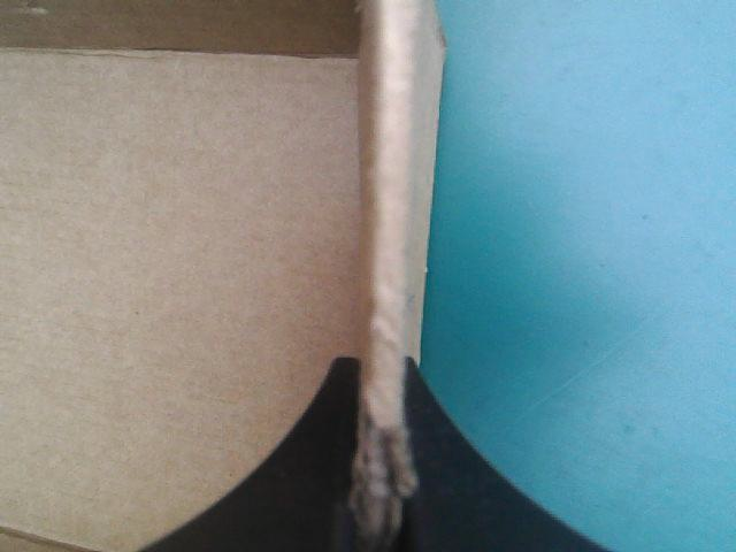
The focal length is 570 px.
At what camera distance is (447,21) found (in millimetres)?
168

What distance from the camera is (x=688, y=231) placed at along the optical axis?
160 mm

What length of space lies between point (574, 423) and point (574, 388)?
11 millimetres

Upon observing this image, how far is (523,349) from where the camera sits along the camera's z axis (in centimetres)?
17.3

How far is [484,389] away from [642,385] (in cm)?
4.5

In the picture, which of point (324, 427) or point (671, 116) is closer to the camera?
point (324, 427)

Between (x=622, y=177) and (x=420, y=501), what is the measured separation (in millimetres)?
125

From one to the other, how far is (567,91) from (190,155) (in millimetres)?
116

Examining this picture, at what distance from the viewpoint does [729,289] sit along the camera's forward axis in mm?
159

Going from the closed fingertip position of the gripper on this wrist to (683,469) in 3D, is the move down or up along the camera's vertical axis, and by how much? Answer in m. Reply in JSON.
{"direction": "down", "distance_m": 0.032}

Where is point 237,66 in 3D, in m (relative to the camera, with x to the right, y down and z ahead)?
(-0.039, -0.056, 0.174)

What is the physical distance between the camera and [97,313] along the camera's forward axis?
0.653 feet

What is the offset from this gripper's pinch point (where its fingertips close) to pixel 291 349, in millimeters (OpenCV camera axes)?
(-26, 0, 61)

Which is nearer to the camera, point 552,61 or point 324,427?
point 324,427

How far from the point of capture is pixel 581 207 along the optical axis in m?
0.17

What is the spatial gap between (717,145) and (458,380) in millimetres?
99

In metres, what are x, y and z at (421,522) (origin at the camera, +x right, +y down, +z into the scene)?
(0.006, 0.031, 0.064)

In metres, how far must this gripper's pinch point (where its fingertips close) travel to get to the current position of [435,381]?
0.06

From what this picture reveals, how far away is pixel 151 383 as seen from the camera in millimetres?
197

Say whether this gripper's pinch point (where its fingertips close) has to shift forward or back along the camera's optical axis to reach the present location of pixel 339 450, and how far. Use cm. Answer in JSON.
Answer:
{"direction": "back", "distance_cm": 4.0}

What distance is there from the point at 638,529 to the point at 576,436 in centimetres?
3.3

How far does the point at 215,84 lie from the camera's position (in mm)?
177

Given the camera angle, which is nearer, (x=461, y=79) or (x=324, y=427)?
(x=324, y=427)

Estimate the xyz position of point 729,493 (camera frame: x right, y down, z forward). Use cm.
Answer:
(10.4, 7.0, 16.4)

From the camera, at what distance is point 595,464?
0.566 feet
